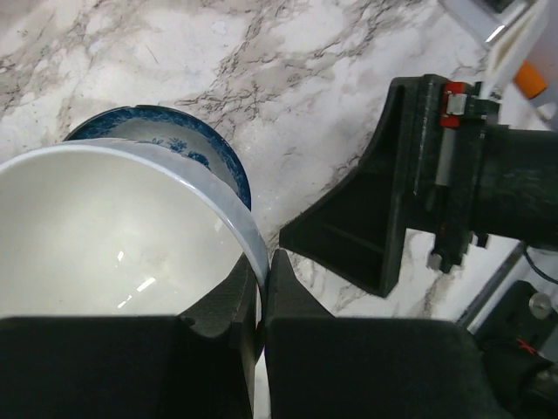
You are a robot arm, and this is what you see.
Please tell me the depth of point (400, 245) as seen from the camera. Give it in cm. 16.1 centimetres, roughly.
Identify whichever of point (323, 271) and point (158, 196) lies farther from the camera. The more distant is point (323, 271).
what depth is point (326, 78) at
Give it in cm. 34.4 centimetres.
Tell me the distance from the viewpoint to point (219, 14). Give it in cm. Roughly 32.3 centimetres from the viewpoint.
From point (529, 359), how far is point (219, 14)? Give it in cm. About 44.4 centimetres, straight-line.
